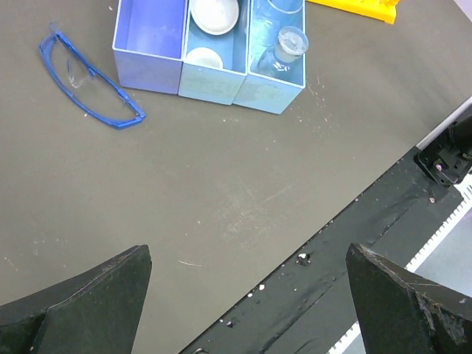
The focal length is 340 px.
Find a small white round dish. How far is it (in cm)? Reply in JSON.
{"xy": [216, 16], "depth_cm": 45.9}
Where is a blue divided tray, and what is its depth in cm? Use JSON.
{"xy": [202, 82], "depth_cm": 41.2}
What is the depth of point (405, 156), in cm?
52.2
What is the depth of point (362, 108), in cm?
52.3
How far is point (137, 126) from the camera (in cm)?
41.7
